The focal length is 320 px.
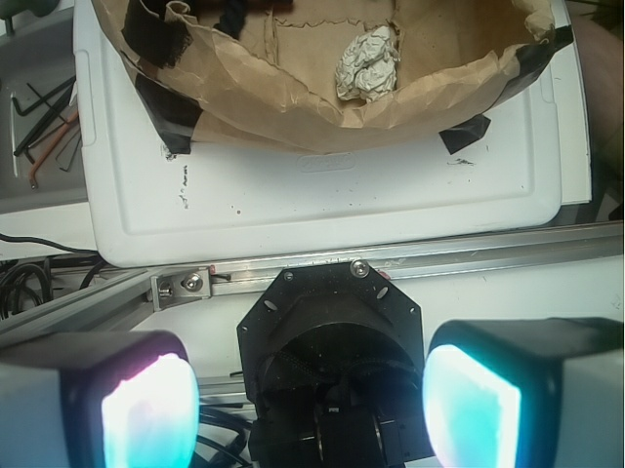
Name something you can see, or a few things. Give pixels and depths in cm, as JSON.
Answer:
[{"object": "aluminium rail", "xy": [391, 258], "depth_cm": 28.6}, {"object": "white tray", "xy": [322, 205], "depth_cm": 28.7}, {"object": "white paper", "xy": [368, 63], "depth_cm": 24.1}]

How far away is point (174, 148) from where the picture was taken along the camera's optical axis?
280 mm

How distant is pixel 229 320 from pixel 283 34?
258 mm

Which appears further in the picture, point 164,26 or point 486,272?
point 486,272

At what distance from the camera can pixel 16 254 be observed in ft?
1.121

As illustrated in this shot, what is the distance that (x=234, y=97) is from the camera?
16.2 cm

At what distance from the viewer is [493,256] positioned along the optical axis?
11.28 inches

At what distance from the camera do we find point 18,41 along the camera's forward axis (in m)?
0.381

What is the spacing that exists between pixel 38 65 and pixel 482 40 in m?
0.537

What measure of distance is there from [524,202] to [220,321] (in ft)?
0.987

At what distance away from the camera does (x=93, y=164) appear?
0.961 feet

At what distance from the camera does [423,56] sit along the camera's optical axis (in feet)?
0.840

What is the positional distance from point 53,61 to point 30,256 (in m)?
0.271

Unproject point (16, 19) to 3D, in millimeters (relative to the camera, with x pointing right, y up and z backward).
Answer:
(-363, 285, -356)

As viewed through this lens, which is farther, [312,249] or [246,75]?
[312,249]

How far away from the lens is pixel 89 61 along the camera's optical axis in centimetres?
28.5

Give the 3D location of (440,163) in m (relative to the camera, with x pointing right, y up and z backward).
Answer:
(0.128, 0.067, -0.282)
